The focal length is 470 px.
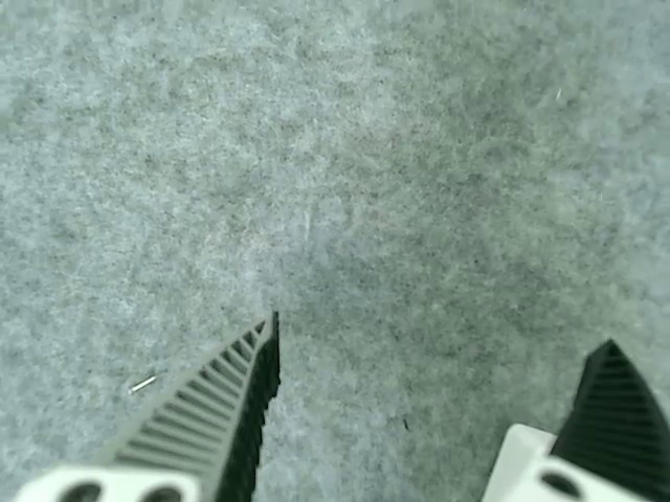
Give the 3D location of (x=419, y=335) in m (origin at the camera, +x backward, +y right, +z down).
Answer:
(-0.143, 0.029, 0.026)

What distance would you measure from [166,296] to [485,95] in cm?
11.1

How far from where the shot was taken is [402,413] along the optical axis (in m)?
0.146

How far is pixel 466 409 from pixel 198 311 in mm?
87

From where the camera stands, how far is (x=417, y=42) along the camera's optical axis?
0.138 metres

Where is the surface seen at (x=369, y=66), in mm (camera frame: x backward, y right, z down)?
(-139, 13, -53)

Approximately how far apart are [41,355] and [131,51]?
0.302 feet

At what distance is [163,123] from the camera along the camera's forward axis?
0.137 m

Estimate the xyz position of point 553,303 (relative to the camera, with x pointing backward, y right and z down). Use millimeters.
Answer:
(-143, 69, 17)

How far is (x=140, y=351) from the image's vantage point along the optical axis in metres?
0.142

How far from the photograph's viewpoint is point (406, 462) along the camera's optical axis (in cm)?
14.9

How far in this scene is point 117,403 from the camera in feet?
0.472

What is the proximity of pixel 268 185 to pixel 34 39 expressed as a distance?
7.7 cm

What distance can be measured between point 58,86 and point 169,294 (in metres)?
0.067

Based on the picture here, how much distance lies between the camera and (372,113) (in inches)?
5.49

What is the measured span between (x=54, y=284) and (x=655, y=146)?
0.182 meters

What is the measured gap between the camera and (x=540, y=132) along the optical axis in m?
0.141

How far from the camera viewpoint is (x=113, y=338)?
0.141 metres
